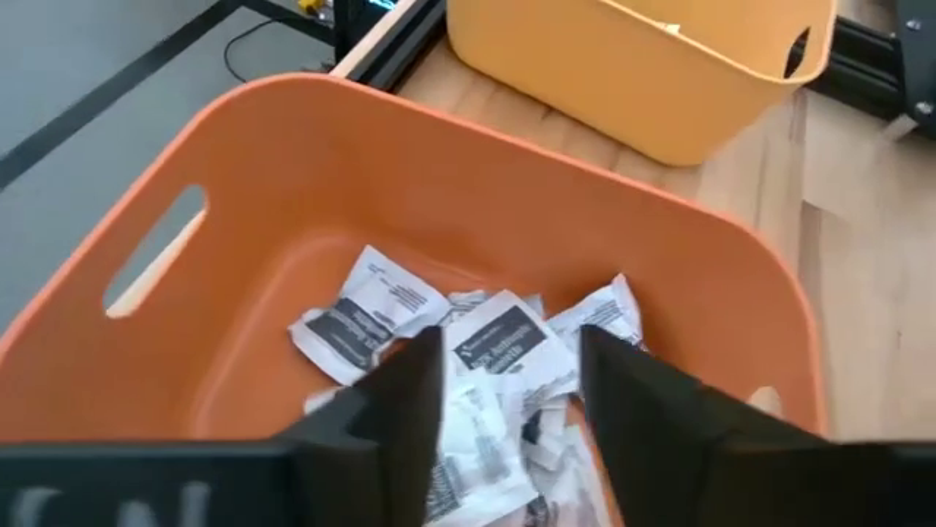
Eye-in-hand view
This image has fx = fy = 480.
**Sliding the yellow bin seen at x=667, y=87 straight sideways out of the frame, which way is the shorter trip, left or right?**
Right

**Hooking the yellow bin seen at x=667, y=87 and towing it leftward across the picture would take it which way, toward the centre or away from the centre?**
Toward the centre

